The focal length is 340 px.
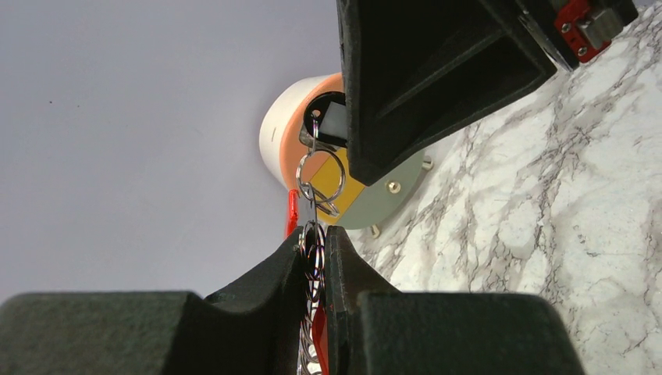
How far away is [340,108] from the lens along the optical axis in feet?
0.42

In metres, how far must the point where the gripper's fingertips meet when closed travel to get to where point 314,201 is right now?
0.01

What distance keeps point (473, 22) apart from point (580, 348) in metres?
0.34

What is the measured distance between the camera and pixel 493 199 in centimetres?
46.7

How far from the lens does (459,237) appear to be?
0.47 meters

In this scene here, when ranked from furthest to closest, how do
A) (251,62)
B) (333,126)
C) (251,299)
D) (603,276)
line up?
(251,62) → (603,276) → (333,126) → (251,299)

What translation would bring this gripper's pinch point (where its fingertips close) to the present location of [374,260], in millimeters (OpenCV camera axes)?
(74, 96, 413)

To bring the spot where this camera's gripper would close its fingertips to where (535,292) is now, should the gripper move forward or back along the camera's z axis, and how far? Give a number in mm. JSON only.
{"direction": "forward", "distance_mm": 212}

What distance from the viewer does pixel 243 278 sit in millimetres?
87

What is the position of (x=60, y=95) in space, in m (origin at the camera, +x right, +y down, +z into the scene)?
(-0.386, -0.136, 0.472)

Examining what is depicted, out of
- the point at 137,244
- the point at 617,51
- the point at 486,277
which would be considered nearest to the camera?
the point at 486,277

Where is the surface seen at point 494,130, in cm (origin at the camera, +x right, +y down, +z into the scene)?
(25.9, -9.8, 54.3)

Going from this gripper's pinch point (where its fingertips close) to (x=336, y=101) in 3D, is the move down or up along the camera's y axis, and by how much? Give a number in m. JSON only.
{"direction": "up", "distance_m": 0.052}

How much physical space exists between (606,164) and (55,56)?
2.364ft

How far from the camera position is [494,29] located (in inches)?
3.57

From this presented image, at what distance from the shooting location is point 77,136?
1.612 ft

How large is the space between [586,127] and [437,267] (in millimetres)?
264

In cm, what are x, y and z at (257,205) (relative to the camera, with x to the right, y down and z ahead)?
(-15.1, 2.6, 66.3)

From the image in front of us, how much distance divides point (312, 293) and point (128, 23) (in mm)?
561

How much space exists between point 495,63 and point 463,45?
0.02m

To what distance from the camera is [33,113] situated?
46.1 cm

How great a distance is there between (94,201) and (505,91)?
59.4 centimetres

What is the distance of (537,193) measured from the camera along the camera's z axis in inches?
16.77

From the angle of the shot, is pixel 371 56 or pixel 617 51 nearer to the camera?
pixel 371 56

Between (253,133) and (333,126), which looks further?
(253,133)

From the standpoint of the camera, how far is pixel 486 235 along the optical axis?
0.44 metres
